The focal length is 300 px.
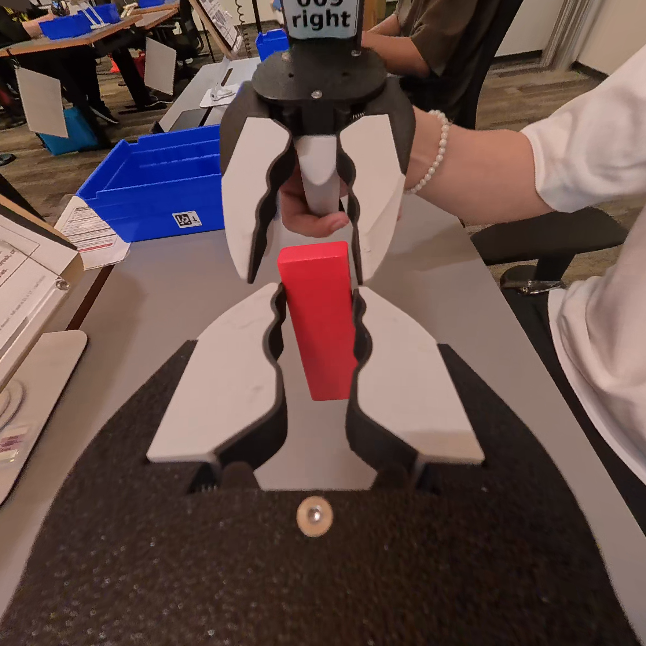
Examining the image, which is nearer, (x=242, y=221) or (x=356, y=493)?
(x=356, y=493)

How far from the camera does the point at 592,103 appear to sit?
0.921 ft

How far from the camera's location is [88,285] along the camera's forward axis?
0.47m

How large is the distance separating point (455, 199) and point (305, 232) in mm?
186

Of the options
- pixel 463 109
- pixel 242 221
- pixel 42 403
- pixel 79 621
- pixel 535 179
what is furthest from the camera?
pixel 463 109

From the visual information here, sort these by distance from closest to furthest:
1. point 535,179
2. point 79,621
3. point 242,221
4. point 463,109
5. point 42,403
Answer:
1. point 79,621
2. point 242,221
3. point 535,179
4. point 42,403
5. point 463,109

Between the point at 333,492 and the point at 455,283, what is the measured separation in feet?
1.30

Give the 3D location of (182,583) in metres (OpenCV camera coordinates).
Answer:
(-0.020, 0.037, 0.043)

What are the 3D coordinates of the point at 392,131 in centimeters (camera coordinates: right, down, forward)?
(3.5, -9.6, 14.5)

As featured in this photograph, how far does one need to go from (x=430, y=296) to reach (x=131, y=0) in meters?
5.46

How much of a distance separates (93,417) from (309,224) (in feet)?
1.08

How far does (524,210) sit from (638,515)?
0.33 metres

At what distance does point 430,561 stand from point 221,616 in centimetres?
3.0

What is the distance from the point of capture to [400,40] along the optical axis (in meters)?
0.84

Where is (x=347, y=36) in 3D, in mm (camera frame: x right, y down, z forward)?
(14, -164, 163)

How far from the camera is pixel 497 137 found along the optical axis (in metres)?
0.30

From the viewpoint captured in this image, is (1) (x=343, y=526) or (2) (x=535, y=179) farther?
(2) (x=535, y=179)

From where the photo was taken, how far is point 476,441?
2.61 inches

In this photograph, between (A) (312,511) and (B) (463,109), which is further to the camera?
(B) (463,109)

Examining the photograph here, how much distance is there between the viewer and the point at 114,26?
2356 millimetres

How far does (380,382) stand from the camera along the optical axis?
8.0 centimetres

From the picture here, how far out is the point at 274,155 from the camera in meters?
0.14

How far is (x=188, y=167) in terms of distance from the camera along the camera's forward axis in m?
0.61
